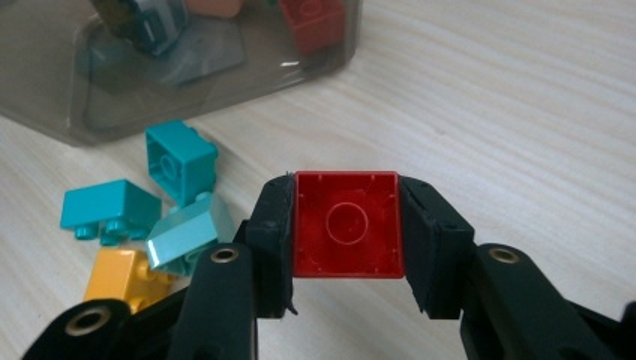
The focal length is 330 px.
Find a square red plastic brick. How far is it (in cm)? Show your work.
Location: (345, 225)
Opposite edges: (348, 171), (348, 276)
Span in pixels = 276 - 171 = 105 px
True span ≈ 3.0 cm
Distance = focal length · true span / span in pixels = 330 · 3.0 / 105 = 9.4 cm
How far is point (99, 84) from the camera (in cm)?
15.5
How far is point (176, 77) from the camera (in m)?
0.16
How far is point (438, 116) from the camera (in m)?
0.18
